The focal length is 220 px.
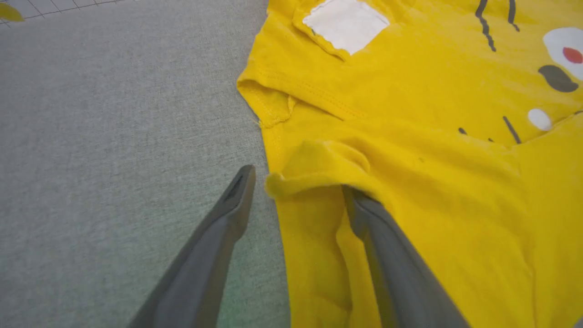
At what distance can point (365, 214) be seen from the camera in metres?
0.077

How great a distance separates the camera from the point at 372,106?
5.46 inches

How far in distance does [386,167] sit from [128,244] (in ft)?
0.437

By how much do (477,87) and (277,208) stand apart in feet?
0.530

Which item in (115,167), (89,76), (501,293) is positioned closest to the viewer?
(501,293)

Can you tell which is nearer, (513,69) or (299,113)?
(299,113)

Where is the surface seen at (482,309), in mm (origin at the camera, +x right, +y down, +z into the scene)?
(83, 67, 90)

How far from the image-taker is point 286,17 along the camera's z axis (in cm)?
17.6

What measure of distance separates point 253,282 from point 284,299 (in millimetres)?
16

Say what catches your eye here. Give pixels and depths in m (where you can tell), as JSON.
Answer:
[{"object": "garment", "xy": [410, 91], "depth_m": 0.145}, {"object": "white gridded strip", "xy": [46, 7]}]

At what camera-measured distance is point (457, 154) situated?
0.370 ft

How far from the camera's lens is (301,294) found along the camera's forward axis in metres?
0.097

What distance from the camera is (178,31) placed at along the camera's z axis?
0.177 meters

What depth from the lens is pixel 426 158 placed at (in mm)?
114

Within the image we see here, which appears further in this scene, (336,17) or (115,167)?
(336,17)

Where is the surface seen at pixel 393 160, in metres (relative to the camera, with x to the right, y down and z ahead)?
(0.052, 0.002, 0.110)

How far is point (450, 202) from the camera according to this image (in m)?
0.108

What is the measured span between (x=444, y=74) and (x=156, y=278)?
21.4 cm
